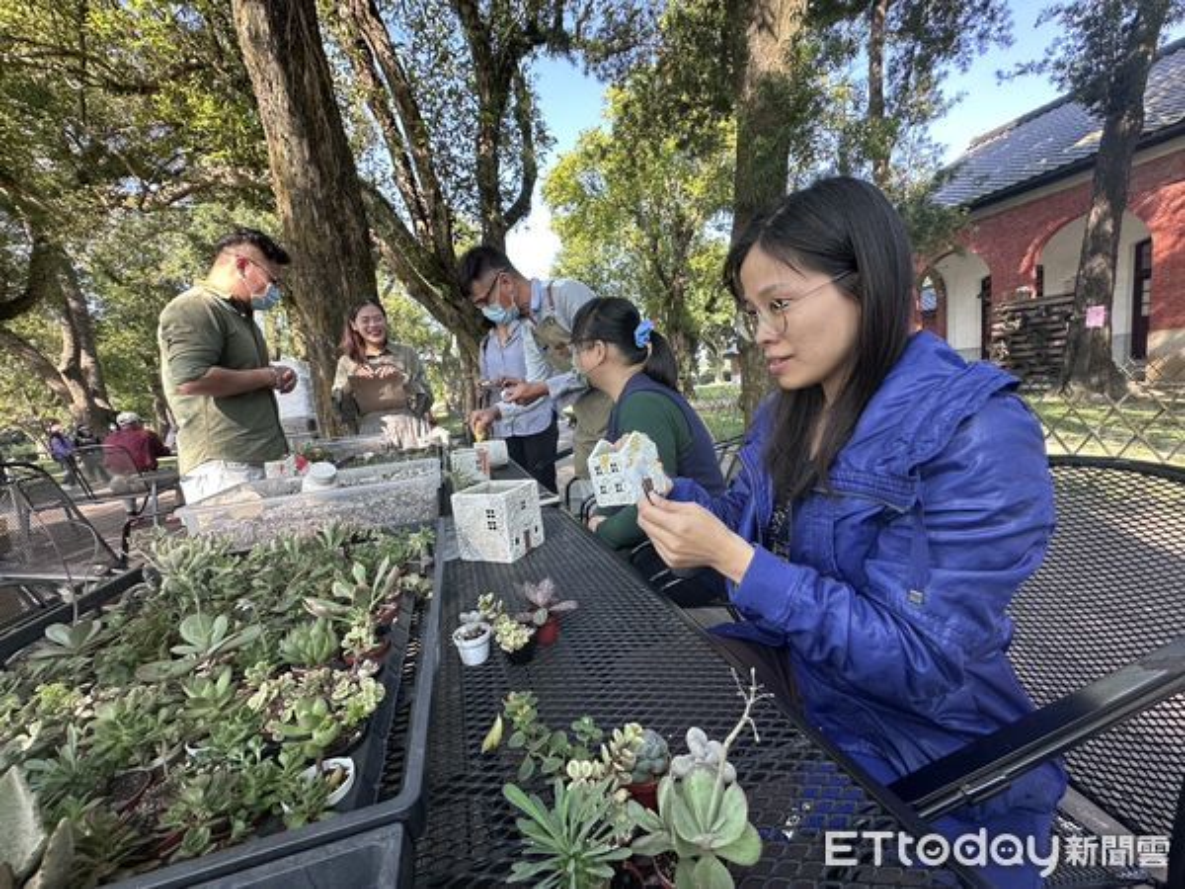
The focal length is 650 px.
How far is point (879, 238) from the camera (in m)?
0.782
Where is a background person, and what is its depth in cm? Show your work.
Location: (652, 413)
Edge pixels: (609, 299), (696, 603)
Span in pixels = √((696 − 609)² + (603 − 299)²) = 316 px
Actual span ≈ 67.6 cm
Depth = focal length × actual span / span in pixels = 650 × 67.6 / 316 = 139.1 cm
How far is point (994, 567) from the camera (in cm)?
66.4
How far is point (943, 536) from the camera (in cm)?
68.5
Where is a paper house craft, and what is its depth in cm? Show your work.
Location: (498, 520)
Edge pixels: (457, 532), (538, 510)
Span in pixels = √((538 − 457)² + (532 − 510)²) = 84 px
Actual span ≈ 13.9 cm
Depth = focal length × actual span / span in pixels = 650 × 13.9 / 84 = 107.6 cm
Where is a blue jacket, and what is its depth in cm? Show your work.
Location: (905, 567)
Edge pixels: (893, 777), (917, 334)
Span in pixels = √((917 − 893)² + (777 − 334)²) = 444 px
Actual span ≈ 48.2 cm
Depth = focal length × actual span / span in pixels = 650 × 48.2 / 444 = 70.6 cm
